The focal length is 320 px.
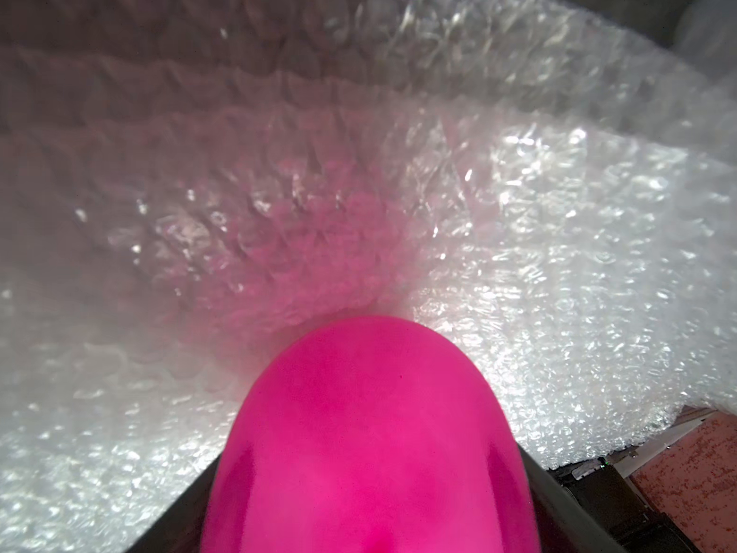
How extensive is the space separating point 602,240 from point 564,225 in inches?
0.64

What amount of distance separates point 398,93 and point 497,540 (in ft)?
0.296

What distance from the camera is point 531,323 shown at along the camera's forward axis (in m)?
0.119

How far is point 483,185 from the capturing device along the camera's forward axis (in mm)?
78

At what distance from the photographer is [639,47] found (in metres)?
0.067

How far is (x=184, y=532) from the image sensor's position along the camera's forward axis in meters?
0.065

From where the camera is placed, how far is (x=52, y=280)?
0.072 meters

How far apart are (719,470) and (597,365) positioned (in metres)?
0.658

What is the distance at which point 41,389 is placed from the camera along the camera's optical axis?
8.8 cm

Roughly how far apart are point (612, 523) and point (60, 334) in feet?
1.563

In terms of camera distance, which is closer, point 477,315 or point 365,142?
point 365,142

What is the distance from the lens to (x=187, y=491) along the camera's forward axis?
0.244 ft

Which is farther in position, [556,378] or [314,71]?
[556,378]

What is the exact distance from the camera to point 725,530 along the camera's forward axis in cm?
52.3

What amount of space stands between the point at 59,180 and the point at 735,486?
865mm

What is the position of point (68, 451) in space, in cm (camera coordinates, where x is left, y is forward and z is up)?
(10.1, 10.8, -5.5)

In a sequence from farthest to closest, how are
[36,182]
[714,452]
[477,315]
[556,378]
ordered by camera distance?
[714,452]
[556,378]
[477,315]
[36,182]

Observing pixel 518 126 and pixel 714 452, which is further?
pixel 714 452

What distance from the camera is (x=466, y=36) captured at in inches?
2.47

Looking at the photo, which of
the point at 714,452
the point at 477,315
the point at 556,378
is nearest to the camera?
the point at 477,315

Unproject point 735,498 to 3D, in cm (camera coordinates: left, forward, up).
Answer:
(-59.7, 51.0, -33.7)

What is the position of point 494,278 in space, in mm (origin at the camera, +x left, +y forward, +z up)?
(-39, 99, -1)

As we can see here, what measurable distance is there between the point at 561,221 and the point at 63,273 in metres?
0.122
